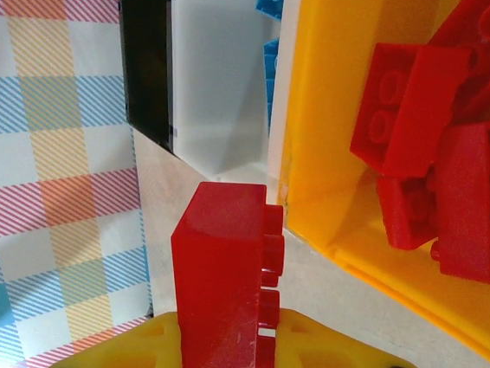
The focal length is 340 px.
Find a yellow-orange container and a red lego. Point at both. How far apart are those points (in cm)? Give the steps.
Yellow-orange container: pixel (331, 199), depth ~ 17.0 cm
Red lego: pixel (413, 82), depth ~ 12.3 cm
Gap across the image ~ 4.5 cm
Depth gap = 17.0 - 12.3 = 4.7 cm
Distance = sqrt(gap across the image**2 + depth gap**2) = sqrt(4.5**2 + 4.7**2) = 6.5 cm
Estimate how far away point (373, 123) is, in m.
0.143
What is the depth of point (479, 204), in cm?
13.1
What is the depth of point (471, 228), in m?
0.135
